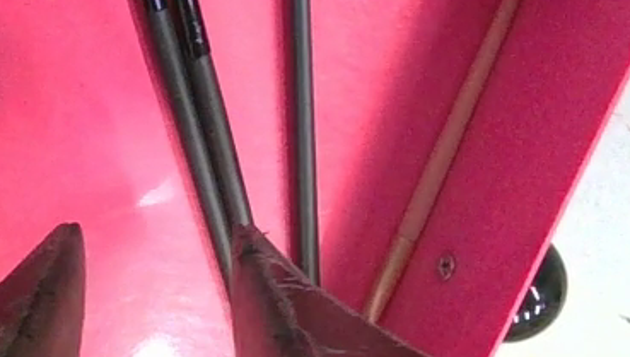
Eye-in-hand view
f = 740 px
Range to the surface at column 427, row 185?
[A] 19 cm
[B] 9 cm
[A]
Is the surface at column 64, row 202 less than 7 cm from the camera?
[A] No
[B] Yes
[A]
If I drew a straight line from the surface at column 74, row 144 to the surface at column 531, row 243, how long would it be?
[A] 10 cm
[B] 6 cm
[A]
